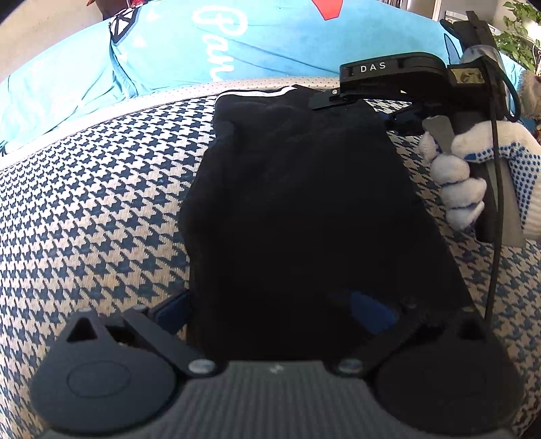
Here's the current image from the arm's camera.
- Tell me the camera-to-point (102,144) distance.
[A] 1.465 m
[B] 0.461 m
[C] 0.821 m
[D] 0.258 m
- D
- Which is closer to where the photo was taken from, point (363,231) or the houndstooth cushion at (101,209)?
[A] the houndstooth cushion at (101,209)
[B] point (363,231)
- B
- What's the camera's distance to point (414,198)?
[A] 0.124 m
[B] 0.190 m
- B
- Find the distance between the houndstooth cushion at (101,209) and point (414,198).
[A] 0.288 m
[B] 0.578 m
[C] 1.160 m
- A
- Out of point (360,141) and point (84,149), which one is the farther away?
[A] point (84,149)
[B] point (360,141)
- A
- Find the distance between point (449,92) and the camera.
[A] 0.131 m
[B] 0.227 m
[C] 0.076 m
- A
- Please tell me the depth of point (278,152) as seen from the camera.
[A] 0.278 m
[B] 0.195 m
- B
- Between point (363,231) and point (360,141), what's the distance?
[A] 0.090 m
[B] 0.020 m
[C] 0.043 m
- A
